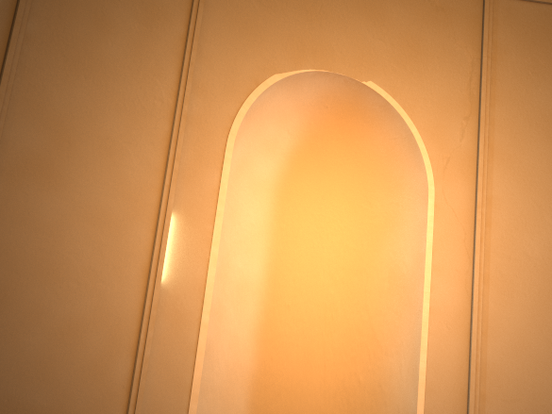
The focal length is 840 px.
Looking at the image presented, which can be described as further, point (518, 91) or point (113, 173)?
point (518, 91)

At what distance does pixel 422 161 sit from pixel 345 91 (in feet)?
1.57

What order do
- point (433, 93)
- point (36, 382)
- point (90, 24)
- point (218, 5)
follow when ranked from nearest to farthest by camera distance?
point (36, 382), point (90, 24), point (218, 5), point (433, 93)

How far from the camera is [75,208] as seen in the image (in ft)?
9.85

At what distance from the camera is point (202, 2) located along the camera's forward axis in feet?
11.4

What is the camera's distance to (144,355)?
2999 millimetres

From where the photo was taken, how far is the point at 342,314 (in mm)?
3793

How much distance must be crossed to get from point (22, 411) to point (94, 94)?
3.77 ft

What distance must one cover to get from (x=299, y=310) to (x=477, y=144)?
3.64 feet

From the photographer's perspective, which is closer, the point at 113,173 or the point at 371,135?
the point at 113,173

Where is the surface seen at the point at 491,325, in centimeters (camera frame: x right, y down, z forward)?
(92, 51, 350)

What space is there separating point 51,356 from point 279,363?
1.18 meters

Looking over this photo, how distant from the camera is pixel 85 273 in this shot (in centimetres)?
297

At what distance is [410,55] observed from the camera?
383 centimetres

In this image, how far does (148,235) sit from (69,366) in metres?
0.56

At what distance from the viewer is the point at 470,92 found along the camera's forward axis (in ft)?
12.6

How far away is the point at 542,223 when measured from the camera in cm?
366

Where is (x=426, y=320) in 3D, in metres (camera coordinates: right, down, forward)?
(0.63, 0.48, 3.46)

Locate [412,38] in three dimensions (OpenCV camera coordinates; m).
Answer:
(0.63, -0.78, 3.86)

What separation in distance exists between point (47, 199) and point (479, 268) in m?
1.79

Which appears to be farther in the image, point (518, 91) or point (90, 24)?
point (518, 91)

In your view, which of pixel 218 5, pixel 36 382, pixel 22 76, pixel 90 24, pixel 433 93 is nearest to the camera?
pixel 36 382

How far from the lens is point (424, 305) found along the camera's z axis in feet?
11.4
